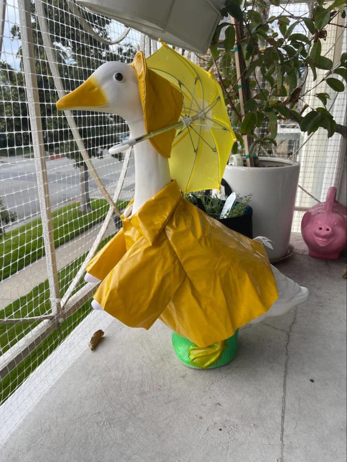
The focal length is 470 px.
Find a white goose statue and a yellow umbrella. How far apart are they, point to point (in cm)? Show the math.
White goose statue: pixel (174, 244), depth: about 90.3 cm
Yellow umbrella: pixel (193, 123), depth: about 97.5 cm
Gap across the image: about 25.3 cm
Depth gap = 97.5 - 90.3 = 7.2 cm
Straight-line distance = sqrt(gap across the image^2 + depth gap^2) = sqrt(25.3^2 + 7.2^2) = 26.3 cm
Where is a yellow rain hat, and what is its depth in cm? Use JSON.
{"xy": [158, 104], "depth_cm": 85.5}
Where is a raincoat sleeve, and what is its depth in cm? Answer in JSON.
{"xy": [141, 284], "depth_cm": 88.0}
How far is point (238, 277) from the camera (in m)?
0.937
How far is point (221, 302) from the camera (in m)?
0.926
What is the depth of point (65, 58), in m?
1.198
